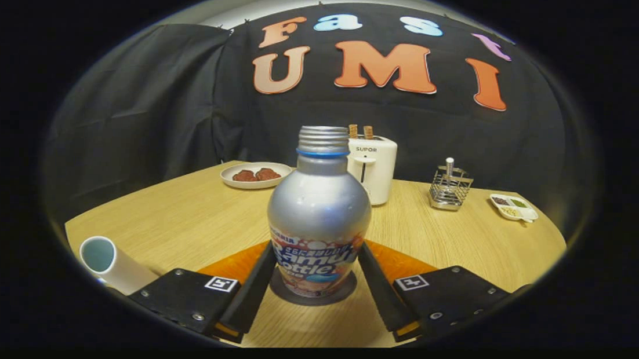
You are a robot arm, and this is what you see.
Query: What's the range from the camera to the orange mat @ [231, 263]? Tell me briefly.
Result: The z-distance from the camera to the orange mat @ [231, 263] is 0.100 metres.
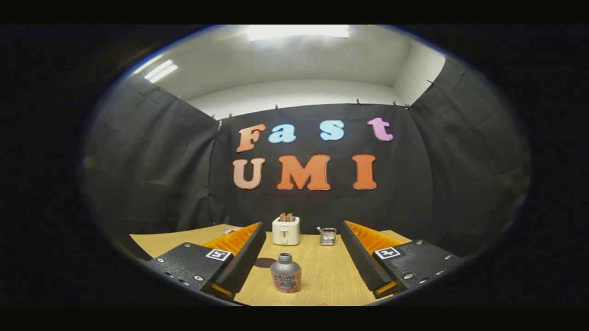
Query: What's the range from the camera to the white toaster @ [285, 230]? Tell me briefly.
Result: The z-distance from the camera to the white toaster @ [285, 230] is 0.641 metres.
